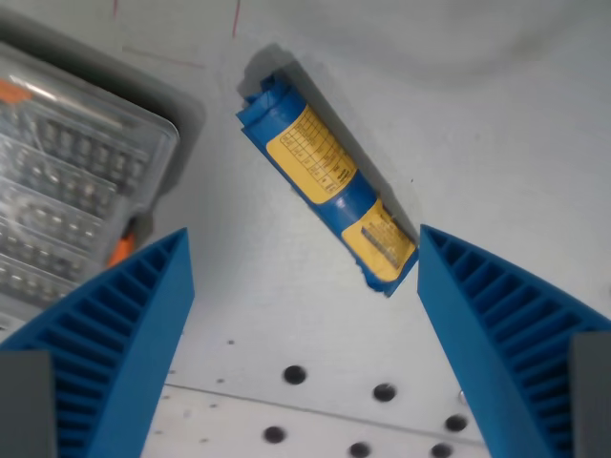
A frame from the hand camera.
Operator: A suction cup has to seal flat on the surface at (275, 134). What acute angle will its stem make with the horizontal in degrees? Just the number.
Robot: 71
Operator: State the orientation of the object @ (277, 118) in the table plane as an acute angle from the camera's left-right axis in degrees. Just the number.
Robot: 53
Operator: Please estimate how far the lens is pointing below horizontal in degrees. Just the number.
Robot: 66
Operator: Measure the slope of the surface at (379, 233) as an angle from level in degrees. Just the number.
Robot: 12
